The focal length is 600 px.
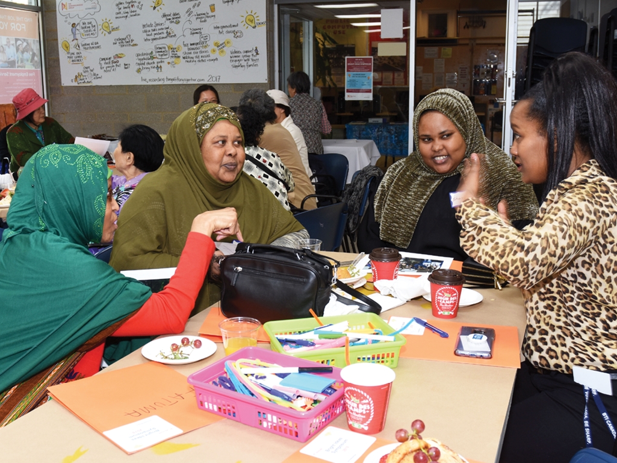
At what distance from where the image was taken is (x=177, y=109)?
7.13 metres

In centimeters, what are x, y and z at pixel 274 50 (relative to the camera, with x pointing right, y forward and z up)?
(-38, 675, 203)

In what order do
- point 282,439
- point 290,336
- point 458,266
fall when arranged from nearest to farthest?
point 282,439 → point 290,336 → point 458,266

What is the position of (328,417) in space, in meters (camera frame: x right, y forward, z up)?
(0.04, 1.16, -0.36)

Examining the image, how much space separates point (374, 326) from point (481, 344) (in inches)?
10.6

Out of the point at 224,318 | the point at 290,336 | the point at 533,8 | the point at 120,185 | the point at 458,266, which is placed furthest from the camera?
the point at 533,8

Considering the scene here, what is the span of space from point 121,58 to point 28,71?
1.26m

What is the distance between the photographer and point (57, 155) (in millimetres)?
1623

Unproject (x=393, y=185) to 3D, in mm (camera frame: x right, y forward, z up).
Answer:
(387, 2740, 207)

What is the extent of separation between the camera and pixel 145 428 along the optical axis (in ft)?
3.74

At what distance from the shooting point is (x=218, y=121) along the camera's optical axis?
243 centimetres

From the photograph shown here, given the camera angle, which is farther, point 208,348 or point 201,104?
point 201,104

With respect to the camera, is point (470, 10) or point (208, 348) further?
point (470, 10)

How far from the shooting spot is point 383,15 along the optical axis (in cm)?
648

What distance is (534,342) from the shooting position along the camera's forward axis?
5.26 ft

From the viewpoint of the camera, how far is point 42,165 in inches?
62.6

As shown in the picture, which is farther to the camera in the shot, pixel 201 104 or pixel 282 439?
pixel 201 104

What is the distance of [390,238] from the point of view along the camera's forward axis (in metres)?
2.70

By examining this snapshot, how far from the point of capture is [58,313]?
146 centimetres

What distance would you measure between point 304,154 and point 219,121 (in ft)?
9.09

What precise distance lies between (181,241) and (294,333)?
92 cm

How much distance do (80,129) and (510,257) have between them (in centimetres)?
717

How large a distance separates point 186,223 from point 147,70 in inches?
211
